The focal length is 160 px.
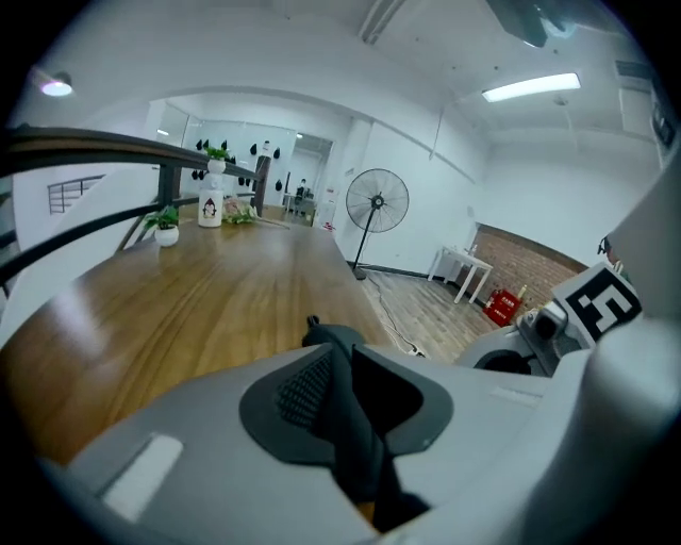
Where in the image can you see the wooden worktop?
[181,318]

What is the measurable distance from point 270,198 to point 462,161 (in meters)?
3.845

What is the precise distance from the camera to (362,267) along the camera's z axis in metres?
2.589

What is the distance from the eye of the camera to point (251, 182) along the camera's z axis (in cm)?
154.2

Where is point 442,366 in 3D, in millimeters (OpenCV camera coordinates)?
(55, 53, 72)

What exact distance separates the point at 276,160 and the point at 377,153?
89.92 inches

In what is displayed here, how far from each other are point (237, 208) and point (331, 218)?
256.6cm

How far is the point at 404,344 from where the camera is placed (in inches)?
51.21

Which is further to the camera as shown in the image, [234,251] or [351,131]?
[351,131]

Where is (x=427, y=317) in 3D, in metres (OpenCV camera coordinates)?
(1.040, 0.594, 1.792)

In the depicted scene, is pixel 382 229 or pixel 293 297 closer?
pixel 293 297

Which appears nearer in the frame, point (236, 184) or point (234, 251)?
point (234, 251)

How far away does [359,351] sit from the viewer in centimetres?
9.8

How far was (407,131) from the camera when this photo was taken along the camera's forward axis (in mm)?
1744

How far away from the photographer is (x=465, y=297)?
9.122ft

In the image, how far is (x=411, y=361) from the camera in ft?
0.272

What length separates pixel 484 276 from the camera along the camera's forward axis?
2293mm

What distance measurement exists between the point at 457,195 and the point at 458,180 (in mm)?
269
